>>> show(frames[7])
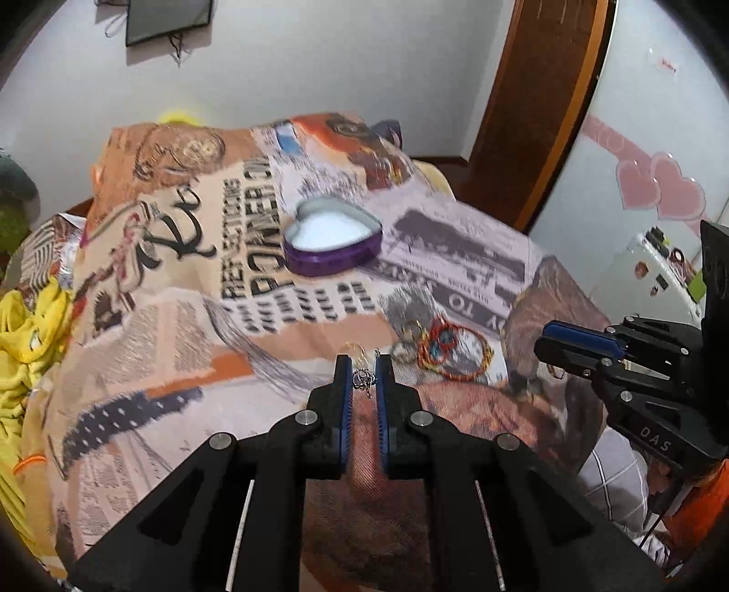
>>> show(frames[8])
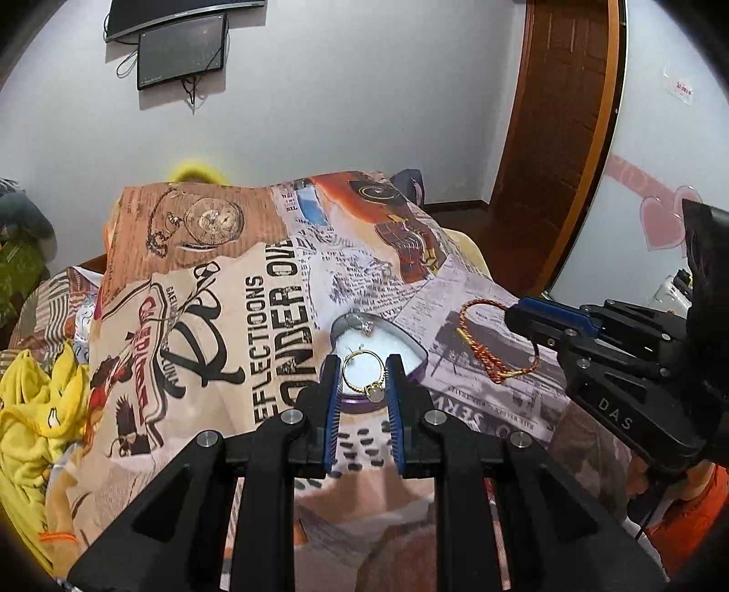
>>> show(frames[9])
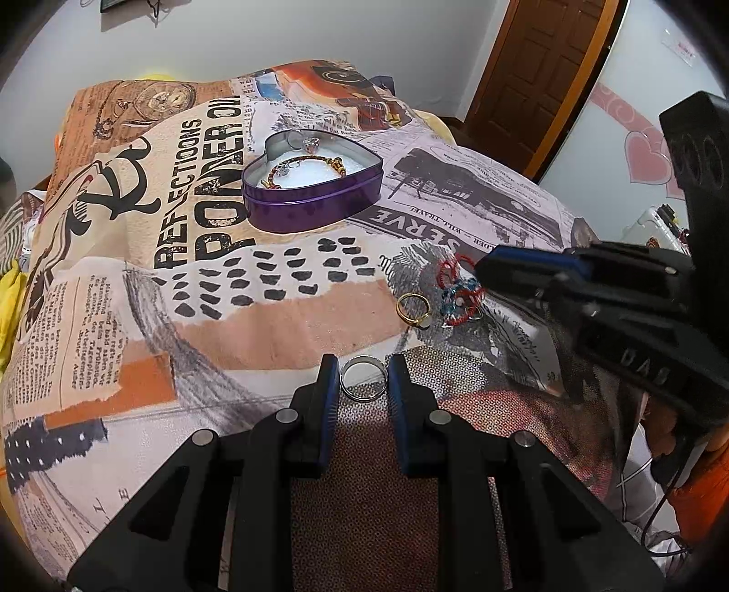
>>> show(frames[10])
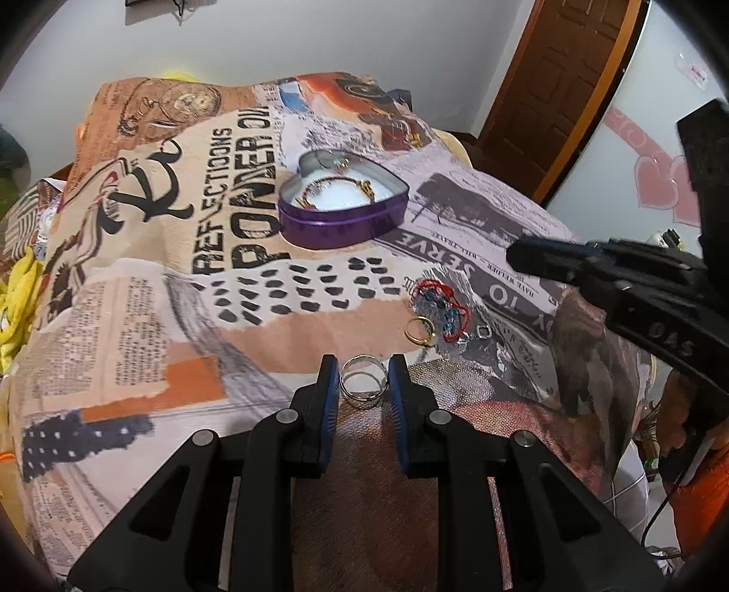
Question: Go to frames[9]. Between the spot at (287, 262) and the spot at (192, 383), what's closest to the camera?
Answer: the spot at (192, 383)

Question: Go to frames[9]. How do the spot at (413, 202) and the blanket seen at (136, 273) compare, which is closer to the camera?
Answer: the blanket seen at (136, 273)

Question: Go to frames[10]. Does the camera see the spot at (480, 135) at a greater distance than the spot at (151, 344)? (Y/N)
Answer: Y

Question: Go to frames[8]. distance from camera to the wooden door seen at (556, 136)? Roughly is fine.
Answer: roughly 1317mm

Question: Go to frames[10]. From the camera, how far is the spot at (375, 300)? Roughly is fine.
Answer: roughly 177mm

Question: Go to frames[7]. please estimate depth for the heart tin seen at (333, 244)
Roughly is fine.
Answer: roughly 280mm

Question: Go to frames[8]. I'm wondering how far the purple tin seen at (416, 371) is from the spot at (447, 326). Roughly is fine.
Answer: roughly 96mm

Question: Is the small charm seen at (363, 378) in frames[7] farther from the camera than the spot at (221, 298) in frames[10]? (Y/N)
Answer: Y

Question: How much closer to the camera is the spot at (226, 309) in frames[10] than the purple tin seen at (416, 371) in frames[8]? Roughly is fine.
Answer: 104mm

